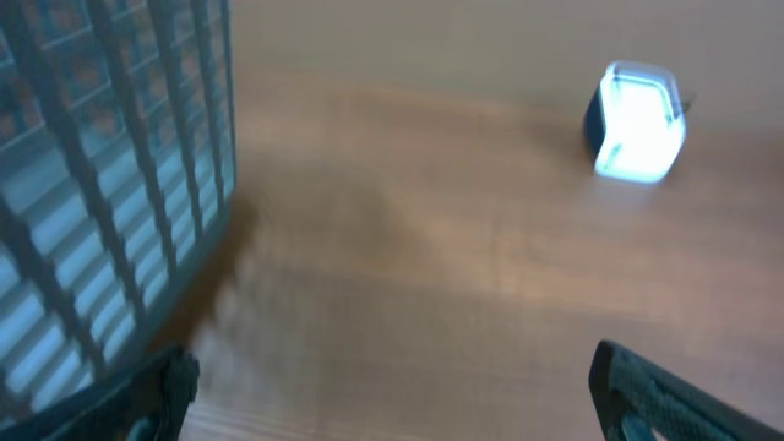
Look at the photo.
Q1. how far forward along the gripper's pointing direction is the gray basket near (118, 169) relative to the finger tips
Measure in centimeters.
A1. About 10.6 cm

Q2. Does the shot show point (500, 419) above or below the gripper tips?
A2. Below

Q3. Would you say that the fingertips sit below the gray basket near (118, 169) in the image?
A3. Yes

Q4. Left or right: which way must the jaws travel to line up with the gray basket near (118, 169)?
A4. Left

